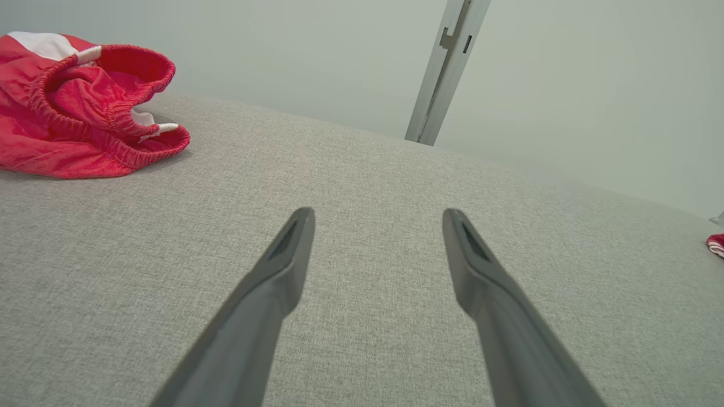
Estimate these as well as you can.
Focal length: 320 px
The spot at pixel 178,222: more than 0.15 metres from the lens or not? Yes.
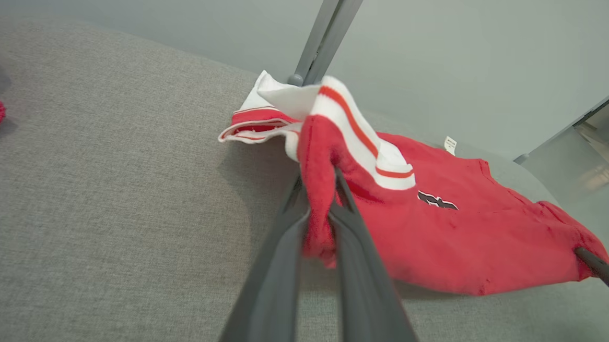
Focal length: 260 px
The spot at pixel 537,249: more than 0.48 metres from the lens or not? No.
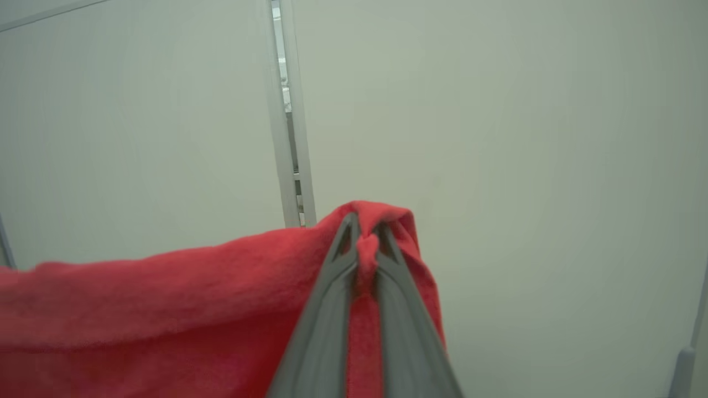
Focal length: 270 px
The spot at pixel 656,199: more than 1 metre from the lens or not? No.
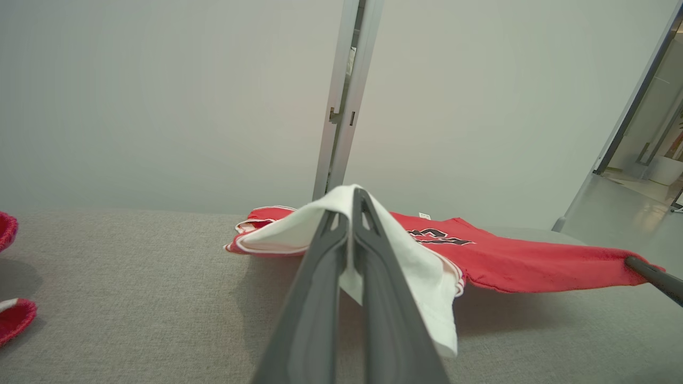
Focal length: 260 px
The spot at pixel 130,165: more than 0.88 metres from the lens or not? No.
